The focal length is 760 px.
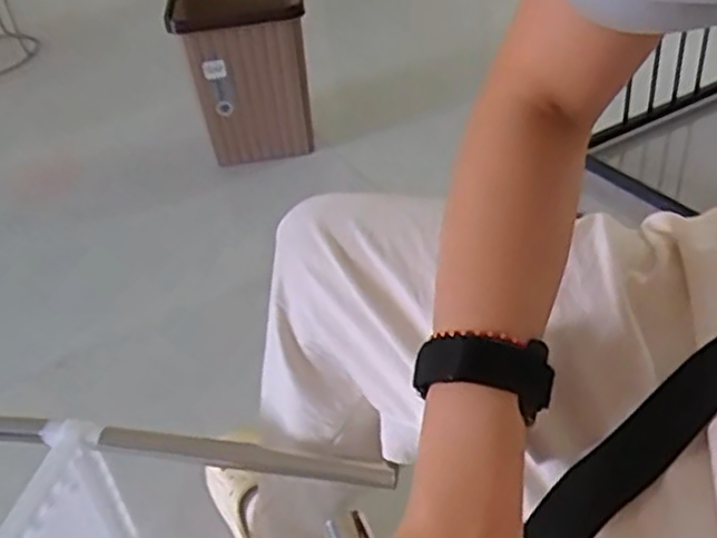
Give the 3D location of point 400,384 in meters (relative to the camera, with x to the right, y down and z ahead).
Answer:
(0.028, 0.076, 0.504)

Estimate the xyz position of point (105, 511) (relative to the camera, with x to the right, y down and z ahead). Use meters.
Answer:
(-0.235, 0.225, 0.726)

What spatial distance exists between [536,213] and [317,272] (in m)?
0.22

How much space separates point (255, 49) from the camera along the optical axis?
143.6cm

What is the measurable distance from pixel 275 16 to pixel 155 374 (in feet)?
2.28

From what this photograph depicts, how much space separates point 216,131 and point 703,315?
48.81 inches

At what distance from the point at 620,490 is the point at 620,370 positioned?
60 mm

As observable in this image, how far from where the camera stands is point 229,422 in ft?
4.22

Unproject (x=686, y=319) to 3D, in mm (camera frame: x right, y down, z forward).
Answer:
(168, 26, 386)

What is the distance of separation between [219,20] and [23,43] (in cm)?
113.3

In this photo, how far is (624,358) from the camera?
396mm

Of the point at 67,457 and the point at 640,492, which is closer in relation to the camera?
the point at 640,492

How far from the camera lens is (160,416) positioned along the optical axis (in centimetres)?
123.4

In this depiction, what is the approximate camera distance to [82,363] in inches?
45.87

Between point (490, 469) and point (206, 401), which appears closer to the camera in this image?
point (490, 469)

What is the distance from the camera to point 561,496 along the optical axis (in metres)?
0.39

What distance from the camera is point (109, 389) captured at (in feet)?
3.92

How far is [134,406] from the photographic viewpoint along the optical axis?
3.995 ft

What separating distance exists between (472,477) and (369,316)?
0.619 ft

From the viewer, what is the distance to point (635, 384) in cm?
38.3

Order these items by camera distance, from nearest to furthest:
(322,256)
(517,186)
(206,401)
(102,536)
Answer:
1. (517,186)
2. (322,256)
3. (102,536)
4. (206,401)

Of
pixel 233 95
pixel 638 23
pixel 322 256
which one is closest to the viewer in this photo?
pixel 638 23

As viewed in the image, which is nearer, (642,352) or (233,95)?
(642,352)
